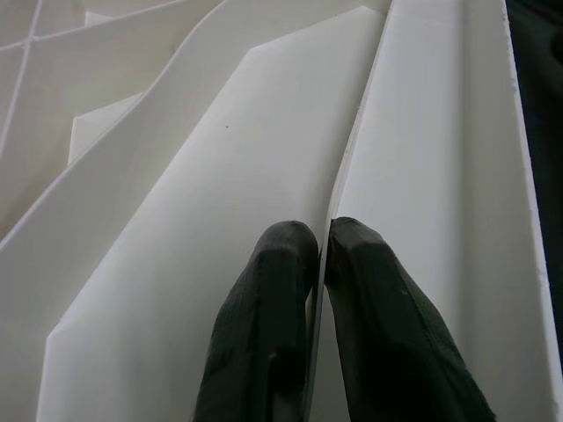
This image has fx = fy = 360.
Report the depth value at the point at (256, 284). [meters] around 0.064 m
Of the point at (216, 351) and the point at (313, 302), which lies nearer to the camera? the point at (216, 351)
Distance of the point at (256, 284) relative to the point at (216, 351)? [meters] around 0.014 m
Estimate the real-world distance between the point at (349, 377) and the point at (296, 230). [meters] around 0.034 m
The point at (204, 381) is how far from the camera? [meters] around 0.071 m
what is distance of the point at (354, 250) to the camera
[meters] around 0.073 m
I need to know if the point at (296, 230) is closer than 0.22 m to the camera. yes
Distance of the point at (349, 377) from camera < 0.1 m? yes
